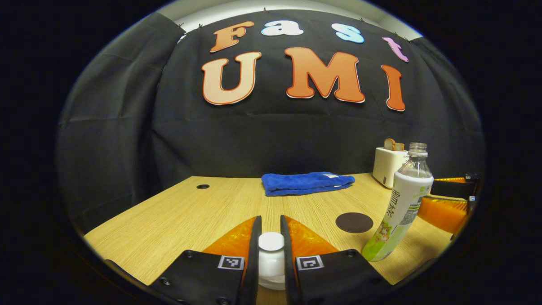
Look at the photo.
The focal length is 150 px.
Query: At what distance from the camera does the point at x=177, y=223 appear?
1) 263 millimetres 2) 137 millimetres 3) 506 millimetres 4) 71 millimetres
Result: 1)
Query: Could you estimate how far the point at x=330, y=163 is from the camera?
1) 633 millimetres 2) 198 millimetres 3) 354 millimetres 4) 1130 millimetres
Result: 1)
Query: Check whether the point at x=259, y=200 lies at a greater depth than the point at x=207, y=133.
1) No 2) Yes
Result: 1)
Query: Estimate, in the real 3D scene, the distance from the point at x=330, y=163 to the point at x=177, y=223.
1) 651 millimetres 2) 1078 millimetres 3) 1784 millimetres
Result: 1)
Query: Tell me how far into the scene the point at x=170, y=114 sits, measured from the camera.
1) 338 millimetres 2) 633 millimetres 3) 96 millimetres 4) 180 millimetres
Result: 2)
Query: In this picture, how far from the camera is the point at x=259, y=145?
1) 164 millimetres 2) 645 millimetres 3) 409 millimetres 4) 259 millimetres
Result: 2)
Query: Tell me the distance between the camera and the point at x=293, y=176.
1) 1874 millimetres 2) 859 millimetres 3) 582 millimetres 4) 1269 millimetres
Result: 3)
